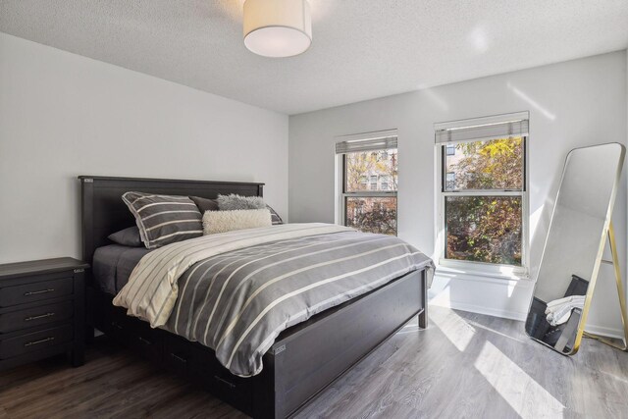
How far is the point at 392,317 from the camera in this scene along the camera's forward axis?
95.5 inches

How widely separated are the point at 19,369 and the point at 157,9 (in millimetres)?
2532

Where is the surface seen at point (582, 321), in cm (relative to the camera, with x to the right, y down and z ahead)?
(186, 78, 239)

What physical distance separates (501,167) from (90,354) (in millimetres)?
3855

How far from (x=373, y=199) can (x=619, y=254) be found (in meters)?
2.30

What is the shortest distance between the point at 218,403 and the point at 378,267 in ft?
4.08

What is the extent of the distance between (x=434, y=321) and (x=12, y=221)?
344cm

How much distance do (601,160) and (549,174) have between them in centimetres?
38

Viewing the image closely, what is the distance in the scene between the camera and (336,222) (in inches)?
173

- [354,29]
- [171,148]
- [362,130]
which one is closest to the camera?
[354,29]

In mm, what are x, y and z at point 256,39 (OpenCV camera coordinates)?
(-335, -992, 2012)

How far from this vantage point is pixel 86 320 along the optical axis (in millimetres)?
2611

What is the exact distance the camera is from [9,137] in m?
2.44

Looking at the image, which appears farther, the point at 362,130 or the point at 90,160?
the point at 362,130

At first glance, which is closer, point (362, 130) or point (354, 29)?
point (354, 29)

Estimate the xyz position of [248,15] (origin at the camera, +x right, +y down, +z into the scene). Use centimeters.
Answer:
(-36, -108, 191)

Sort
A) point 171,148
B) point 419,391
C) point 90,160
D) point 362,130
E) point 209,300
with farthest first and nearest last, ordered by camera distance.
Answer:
point 362,130 > point 171,148 > point 90,160 > point 419,391 > point 209,300

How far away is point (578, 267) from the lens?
2631 millimetres

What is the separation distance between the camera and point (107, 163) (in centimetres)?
295

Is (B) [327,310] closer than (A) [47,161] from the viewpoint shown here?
Yes

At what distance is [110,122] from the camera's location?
296 centimetres

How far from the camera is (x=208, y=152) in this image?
12.3 ft

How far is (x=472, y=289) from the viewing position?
134 inches
